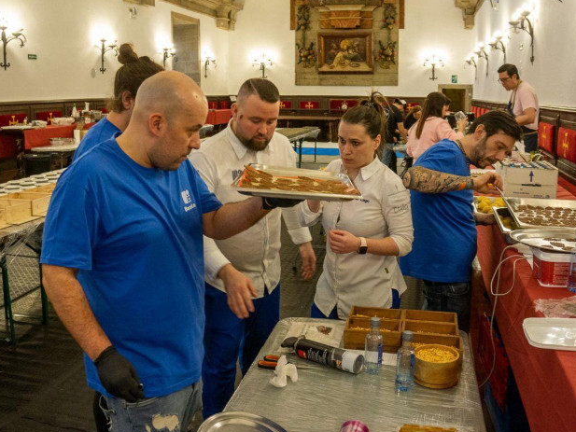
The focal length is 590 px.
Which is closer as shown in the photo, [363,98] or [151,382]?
[151,382]

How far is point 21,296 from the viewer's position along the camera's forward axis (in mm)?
4946

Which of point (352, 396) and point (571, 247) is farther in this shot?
point (571, 247)

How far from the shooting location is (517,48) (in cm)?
971

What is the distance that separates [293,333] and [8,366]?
8.30 feet

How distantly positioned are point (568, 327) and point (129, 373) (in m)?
1.38

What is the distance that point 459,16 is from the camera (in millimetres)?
19330

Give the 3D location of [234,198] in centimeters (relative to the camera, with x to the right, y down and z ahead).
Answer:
(-25, -8, 271)

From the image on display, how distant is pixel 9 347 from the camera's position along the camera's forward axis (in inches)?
165

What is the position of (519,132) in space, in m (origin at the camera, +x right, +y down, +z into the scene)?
(1.17, -0.42, 2.98)

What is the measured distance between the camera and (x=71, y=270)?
1589 mm

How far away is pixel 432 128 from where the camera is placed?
6766 millimetres

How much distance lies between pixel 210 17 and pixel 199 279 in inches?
743

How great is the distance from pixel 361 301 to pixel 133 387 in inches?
54.1

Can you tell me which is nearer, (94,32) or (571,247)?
(571,247)

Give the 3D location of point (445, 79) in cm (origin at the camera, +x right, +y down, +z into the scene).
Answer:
(533, -461, 1978)

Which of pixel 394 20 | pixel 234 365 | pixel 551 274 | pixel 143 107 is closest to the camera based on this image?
pixel 143 107

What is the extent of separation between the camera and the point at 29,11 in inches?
436

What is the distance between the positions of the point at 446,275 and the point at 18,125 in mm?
9594

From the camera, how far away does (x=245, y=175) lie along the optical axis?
6.65ft

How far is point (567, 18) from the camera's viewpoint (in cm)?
628

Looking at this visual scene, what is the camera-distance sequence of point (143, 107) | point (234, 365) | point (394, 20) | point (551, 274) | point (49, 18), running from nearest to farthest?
1. point (143, 107)
2. point (551, 274)
3. point (234, 365)
4. point (49, 18)
5. point (394, 20)

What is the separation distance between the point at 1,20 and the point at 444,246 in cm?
1016
